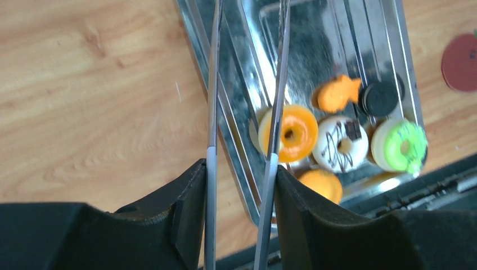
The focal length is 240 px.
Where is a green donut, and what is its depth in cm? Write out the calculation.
Pixel: (408, 133)
Opposite edges: (399, 170), (411, 122)
Span in pixels = sqrt((411 - 399)^2 + (170 - 122)^2) = 49 px
Actual span ≈ 6.2 cm
Depth = focal length * actual span / span in pixels = 240 * 6.2 / 49 = 30.4 cm
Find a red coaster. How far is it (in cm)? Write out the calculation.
Pixel: (459, 57)
Opposite edges: (459, 36), (459, 90)
Span in pixels = 90 - 36 = 54 px
Actual span ≈ 7.2 cm
Depth = focal length * actual span / span in pixels = 240 * 7.2 / 54 = 32.0 cm
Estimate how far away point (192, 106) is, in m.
0.276
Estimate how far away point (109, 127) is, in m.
0.263
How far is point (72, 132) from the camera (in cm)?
25.7
